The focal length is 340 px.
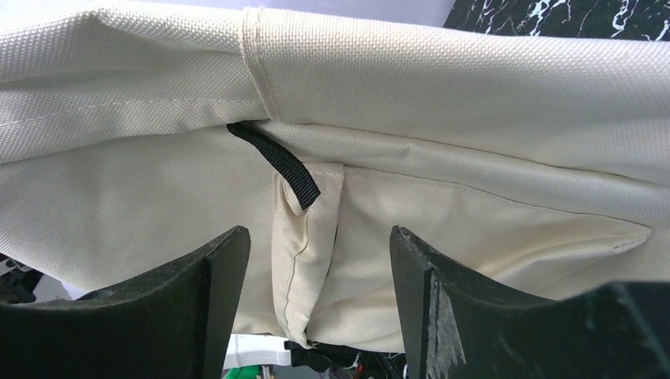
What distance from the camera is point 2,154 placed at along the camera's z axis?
140 millimetres

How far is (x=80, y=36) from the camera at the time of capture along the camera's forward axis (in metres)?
0.106

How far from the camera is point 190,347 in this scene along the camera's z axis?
8.9 cm

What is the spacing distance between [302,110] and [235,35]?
0.038 m

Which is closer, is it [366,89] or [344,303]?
[366,89]

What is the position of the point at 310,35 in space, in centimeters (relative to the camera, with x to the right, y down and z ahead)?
(-0.8, -4.8, 10.5)

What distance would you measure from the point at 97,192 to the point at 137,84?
3.11 inches

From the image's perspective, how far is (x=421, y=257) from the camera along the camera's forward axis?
3.99 inches

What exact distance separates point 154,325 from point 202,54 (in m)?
0.089

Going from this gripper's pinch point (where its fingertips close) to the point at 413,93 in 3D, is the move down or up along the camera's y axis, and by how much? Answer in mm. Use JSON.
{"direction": "up", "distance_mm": 52}

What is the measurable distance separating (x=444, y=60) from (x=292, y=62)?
0.157 feet

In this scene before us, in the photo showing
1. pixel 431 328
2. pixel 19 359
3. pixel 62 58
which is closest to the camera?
pixel 19 359

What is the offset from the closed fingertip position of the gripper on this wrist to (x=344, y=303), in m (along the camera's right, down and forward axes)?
(0.013, 0.056, 0.080)

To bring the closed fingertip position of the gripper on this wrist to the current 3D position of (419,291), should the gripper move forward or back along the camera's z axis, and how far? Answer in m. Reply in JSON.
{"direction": "back", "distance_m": 0.049}

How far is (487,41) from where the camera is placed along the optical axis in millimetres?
106

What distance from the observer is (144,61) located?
120mm

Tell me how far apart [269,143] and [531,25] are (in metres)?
0.583

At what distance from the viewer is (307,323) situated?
0.225m

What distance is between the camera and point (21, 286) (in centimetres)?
36.0

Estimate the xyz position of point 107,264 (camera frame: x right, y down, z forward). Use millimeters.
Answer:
(-133, 41, 198)

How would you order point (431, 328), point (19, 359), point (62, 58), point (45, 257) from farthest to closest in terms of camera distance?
point (45, 257) → point (62, 58) → point (431, 328) → point (19, 359)

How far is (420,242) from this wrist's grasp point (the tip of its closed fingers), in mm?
49

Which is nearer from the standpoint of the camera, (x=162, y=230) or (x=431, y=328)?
(x=431, y=328)

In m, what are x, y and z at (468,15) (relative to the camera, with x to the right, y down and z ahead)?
(0.272, -0.364, 0.696)

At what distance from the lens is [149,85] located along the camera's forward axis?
12.9 cm

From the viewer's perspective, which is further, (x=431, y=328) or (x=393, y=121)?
(x=393, y=121)

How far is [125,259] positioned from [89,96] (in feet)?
0.347
